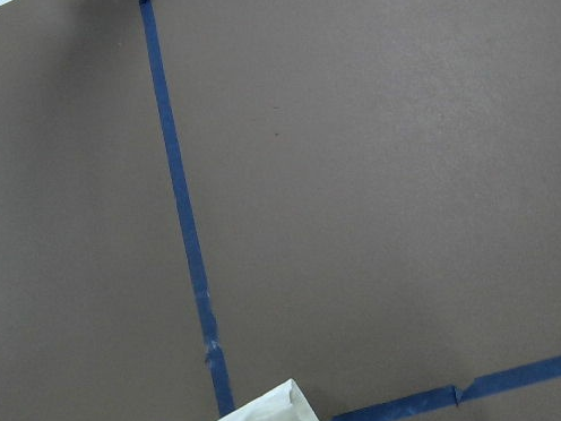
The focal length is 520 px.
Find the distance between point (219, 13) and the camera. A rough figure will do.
40 cm
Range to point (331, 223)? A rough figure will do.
33 cm
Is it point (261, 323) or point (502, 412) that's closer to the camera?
Point (502, 412)
